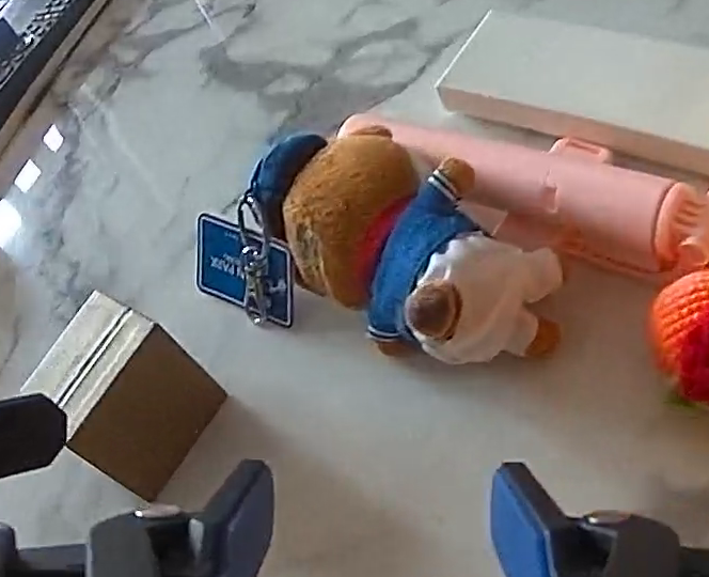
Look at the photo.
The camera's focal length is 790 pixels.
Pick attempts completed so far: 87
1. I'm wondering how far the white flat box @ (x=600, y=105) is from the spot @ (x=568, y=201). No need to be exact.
6 centimeters
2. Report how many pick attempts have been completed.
87 pick attempts have been completed so far.
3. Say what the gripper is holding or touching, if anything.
Nothing; the jaws are open and empty.
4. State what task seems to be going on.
Possibly reaching to pick up an object.
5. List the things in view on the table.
Plush bear with a blue tag, pink cylindrical object, white flat box, small brown box, orange-red knitted item, dark object in the corner.
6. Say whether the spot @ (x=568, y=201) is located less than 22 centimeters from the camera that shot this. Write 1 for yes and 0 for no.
0
